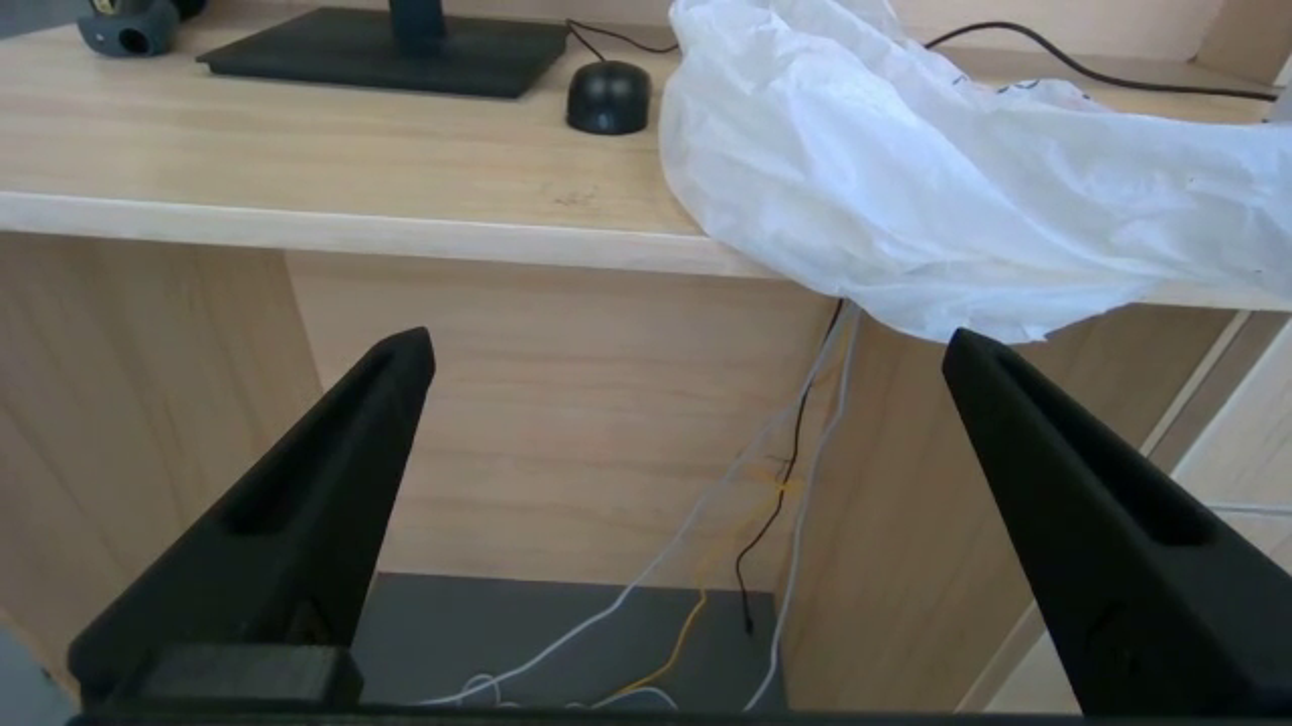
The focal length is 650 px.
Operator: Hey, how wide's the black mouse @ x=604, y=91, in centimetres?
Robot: roughly 5.0 centimetres
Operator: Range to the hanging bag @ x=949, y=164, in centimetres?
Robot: Depth: 22.1 centimetres.
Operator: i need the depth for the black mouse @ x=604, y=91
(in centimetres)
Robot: Maybe 39.3 centimetres.
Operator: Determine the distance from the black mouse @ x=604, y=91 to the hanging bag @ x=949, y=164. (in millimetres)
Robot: About 237 millimetres.
